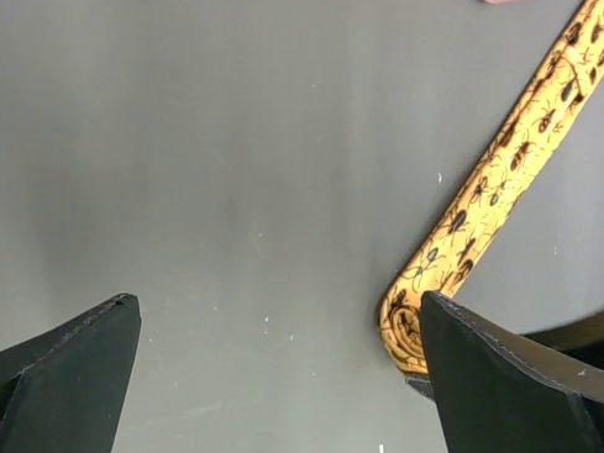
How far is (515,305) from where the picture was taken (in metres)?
0.41

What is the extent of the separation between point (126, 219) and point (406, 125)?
0.18 metres

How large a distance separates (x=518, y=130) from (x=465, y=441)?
11.97 inches

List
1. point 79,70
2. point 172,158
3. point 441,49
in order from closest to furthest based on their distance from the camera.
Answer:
point 79,70 < point 172,158 < point 441,49

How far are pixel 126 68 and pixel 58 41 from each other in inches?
1.06

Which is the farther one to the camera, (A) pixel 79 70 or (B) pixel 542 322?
(B) pixel 542 322

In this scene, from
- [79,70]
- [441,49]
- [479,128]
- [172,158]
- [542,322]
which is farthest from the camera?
[542,322]

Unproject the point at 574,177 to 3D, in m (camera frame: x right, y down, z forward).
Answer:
(0.245, -0.044, 0.447)

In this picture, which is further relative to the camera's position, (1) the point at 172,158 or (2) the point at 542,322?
(2) the point at 542,322

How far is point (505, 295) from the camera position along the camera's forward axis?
398 mm

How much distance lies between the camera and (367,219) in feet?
0.96

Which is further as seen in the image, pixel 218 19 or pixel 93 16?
pixel 218 19

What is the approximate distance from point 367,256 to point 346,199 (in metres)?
0.04

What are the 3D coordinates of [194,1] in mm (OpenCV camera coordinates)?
(-47, -99, 212)

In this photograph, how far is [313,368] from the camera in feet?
0.92

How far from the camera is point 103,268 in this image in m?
0.20

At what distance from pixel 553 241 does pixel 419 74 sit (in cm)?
22.6

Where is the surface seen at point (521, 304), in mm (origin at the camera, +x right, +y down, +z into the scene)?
(186, 66, 415)

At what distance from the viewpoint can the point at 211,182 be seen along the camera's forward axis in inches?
8.91

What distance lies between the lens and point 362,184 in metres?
0.29

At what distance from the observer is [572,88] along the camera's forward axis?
0.40 m

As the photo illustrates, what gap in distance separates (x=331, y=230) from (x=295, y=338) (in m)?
0.06

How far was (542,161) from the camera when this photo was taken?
0.39 meters
